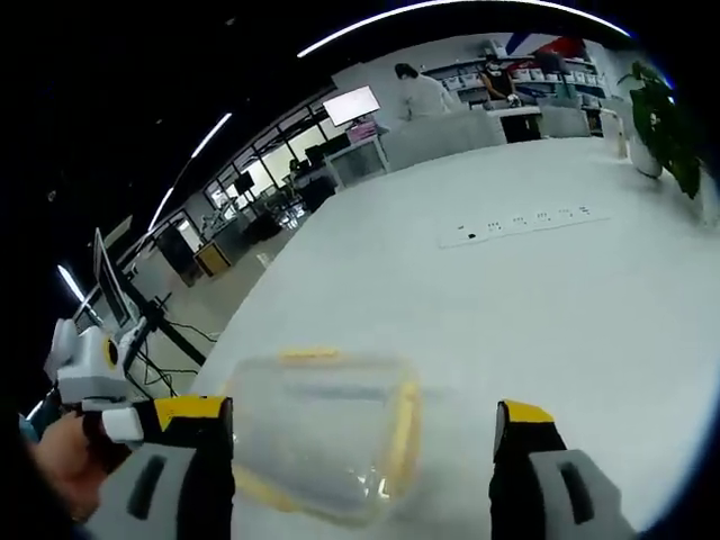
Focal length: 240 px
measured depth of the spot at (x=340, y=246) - 47.7 cm.
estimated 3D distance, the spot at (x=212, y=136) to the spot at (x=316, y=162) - 222.1 cm.
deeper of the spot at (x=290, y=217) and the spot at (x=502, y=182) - The spot at (x=290, y=217).
